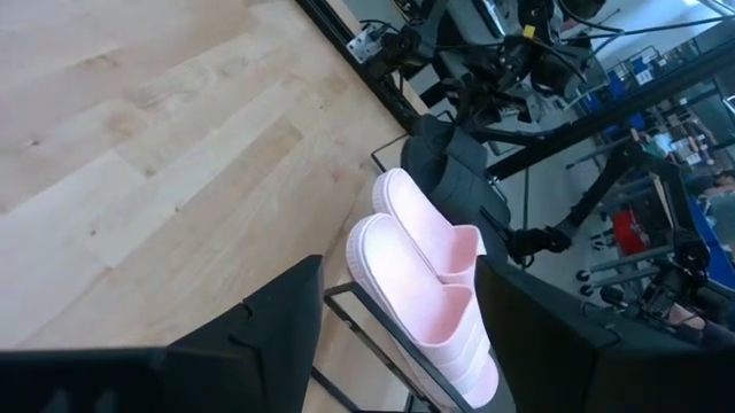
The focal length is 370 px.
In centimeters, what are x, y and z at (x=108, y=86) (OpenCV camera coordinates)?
(-30.4, -14.4, 42.7)

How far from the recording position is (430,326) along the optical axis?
14.89 inches

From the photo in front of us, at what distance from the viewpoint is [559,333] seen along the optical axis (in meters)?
0.07

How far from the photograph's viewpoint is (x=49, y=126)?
370 millimetres

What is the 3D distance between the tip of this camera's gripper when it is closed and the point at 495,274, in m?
0.03

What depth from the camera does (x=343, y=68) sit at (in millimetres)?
799

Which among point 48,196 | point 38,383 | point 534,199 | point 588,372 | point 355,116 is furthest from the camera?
point 534,199

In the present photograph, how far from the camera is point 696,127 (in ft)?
13.46

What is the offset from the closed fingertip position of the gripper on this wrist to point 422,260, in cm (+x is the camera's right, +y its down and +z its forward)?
(4.9, 3.9, 31.5)

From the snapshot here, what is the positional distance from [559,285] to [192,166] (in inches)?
142.25

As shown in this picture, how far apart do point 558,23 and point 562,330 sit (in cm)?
70.3

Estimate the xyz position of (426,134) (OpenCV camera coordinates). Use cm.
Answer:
(8.5, -11.3, 56.0)

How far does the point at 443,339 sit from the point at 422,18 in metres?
0.65

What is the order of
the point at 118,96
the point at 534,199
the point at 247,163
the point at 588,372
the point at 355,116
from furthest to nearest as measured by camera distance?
the point at 534,199, the point at 355,116, the point at 247,163, the point at 118,96, the point at 588,372

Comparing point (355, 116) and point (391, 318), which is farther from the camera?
point (355, 116)

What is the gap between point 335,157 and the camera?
0.67 metres

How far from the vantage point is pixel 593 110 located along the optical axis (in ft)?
2.44

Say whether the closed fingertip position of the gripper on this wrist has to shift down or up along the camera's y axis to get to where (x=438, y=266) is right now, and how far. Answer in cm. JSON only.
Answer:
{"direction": "down", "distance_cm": 4.8}

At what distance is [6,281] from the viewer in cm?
30.7

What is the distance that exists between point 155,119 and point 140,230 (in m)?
0.15

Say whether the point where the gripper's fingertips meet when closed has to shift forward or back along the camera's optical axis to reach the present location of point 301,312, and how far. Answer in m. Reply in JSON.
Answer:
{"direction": "back", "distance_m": 0.029}

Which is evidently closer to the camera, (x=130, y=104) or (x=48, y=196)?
(x=48, y=196)

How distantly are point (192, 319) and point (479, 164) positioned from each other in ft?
1.53

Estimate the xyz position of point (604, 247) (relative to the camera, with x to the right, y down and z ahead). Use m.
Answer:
(2.742, 0.436, 4.317)

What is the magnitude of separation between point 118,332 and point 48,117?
229 millimetres

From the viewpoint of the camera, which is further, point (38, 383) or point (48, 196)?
point (48, 196)

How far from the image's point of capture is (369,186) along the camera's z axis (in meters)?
0.70
